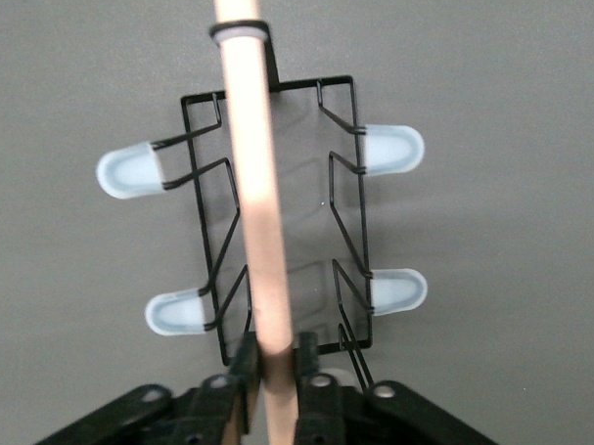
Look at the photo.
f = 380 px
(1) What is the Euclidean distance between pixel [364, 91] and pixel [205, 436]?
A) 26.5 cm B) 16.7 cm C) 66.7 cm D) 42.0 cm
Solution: A
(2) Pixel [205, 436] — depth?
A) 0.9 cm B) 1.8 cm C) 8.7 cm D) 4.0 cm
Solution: C
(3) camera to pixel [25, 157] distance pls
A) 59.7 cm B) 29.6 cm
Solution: B
